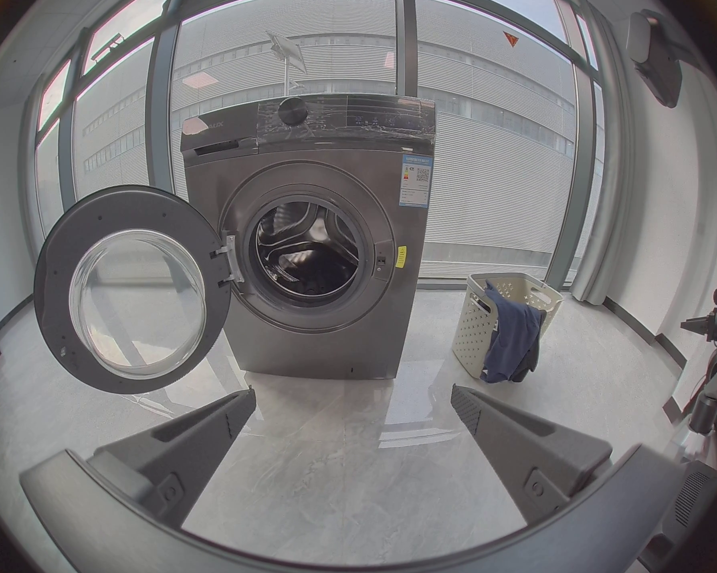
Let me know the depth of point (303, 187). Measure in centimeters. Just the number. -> 42
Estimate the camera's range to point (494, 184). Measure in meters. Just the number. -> 1.14
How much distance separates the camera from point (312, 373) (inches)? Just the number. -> 27
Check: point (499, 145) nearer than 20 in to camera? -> no
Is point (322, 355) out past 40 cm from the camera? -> yes
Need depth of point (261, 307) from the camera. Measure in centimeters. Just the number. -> 56
